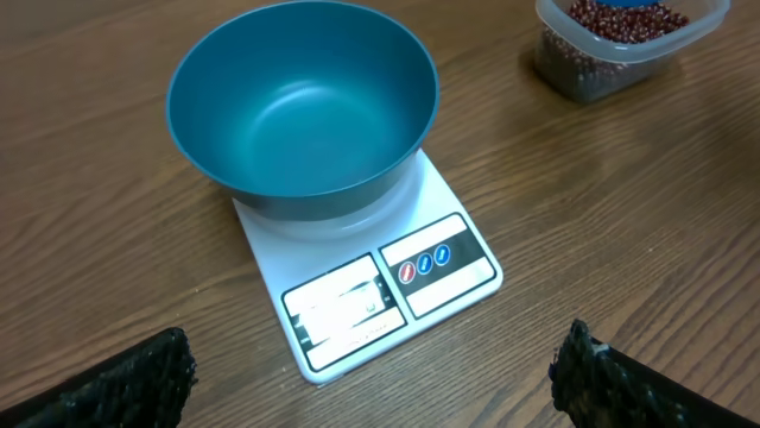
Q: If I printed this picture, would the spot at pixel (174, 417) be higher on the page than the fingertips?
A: No.
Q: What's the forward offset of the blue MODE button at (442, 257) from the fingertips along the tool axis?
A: That'd be 0.161 m.
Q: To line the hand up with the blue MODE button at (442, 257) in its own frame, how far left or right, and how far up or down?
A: The in-plane displacement from the gripper axis to the blue MODE button at (442, 257) amounts to 0.043 m right and 0.074 m down.
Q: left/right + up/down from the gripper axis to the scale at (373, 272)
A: The sideways and vertical offset from the gripper's axis to the scale at (373, 272) is 0.005 m left and 0.080 m down.
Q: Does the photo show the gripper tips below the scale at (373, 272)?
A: Yes.
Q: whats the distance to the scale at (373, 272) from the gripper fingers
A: Approximately 0.170 m.
